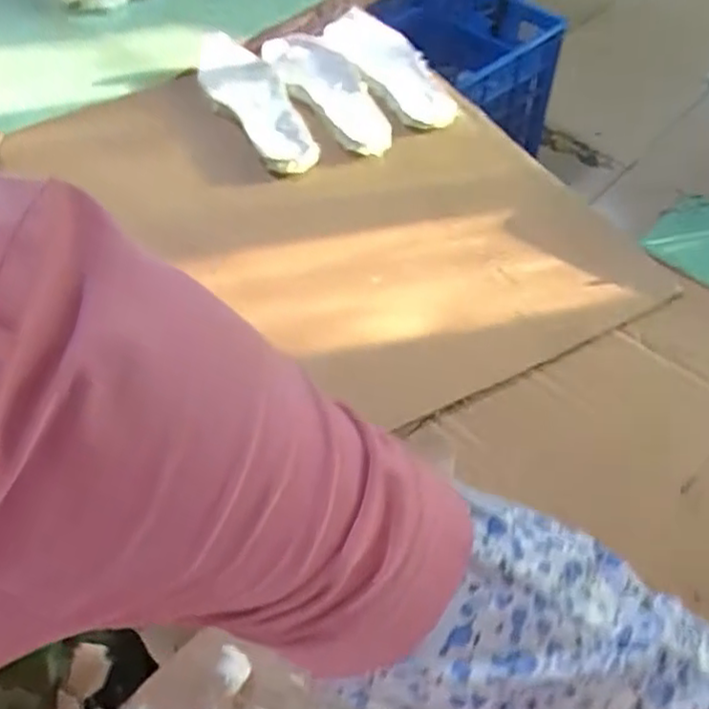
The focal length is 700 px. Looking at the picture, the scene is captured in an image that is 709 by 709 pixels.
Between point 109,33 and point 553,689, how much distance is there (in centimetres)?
109.6

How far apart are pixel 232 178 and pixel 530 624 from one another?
74.7 centimetres

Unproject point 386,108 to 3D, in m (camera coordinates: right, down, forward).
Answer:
(0.039, -0.297, 0.842)

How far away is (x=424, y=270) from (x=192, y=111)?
0.416m

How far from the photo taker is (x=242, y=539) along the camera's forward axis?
0.179 m

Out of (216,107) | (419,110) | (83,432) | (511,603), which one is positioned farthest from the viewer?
(419,110)

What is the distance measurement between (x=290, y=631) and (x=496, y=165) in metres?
0.665

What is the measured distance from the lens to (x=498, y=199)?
767 mm

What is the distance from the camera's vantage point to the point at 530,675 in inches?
8.03

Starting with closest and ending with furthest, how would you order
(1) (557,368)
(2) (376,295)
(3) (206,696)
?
(3) (206,696) < (1) (557,368) < (2) (376,295)

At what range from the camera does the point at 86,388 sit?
0.517 ft

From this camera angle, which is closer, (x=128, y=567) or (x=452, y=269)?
(x=128, y=567)

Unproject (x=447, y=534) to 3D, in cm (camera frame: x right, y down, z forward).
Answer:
(2.7, 5.3, 20.5)

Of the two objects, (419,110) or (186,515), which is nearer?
(186,515)

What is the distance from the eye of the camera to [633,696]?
0.216 meters

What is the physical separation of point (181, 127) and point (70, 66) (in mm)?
177

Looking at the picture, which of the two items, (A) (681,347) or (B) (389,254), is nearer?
(A) (681,347)

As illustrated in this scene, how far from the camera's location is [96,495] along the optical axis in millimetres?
160

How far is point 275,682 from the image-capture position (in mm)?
458

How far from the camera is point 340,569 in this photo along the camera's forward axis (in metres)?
0.193

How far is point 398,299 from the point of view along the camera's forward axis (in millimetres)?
692

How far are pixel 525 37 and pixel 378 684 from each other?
1.746 metres

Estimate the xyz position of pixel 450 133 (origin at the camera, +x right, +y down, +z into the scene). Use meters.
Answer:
(0.116, -0.267, 0.842)
